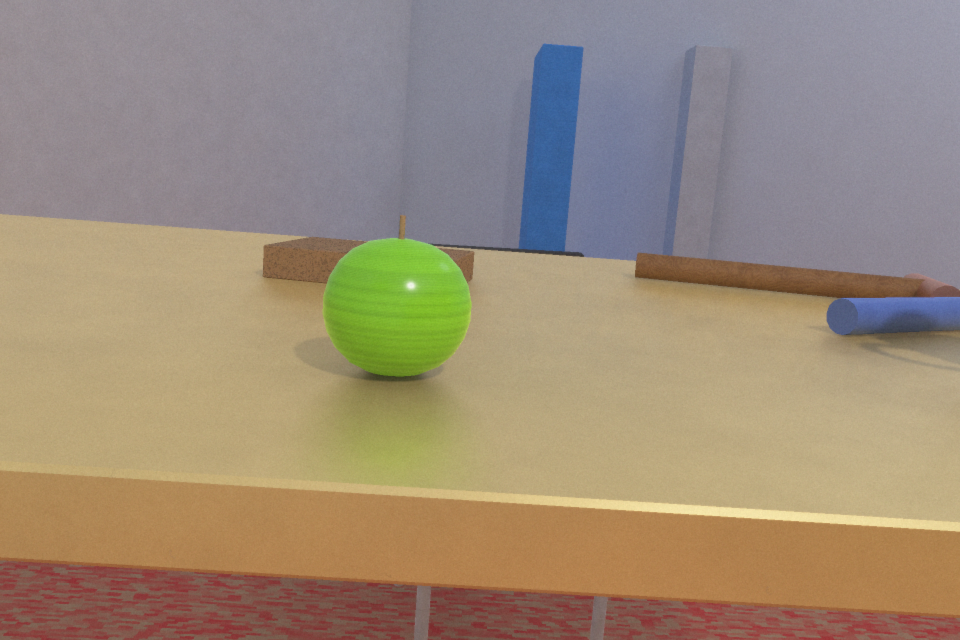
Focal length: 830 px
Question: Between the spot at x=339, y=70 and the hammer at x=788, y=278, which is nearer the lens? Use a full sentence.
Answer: Looking at the hammer at x=788, y=278 and the spot at x=339, y=70, what sits nearer the lens is the hammer at x=788, y=278.

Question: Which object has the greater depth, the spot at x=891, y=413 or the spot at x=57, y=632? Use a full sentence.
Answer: Of the two, the spot at x=891, y=413 and the spot at x=57, y=632, the farther is the spot at x=57, y=632.

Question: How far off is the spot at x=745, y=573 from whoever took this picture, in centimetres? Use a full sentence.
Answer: The distance from the camera to the spot at x=745, y=573 is 24.3cm.

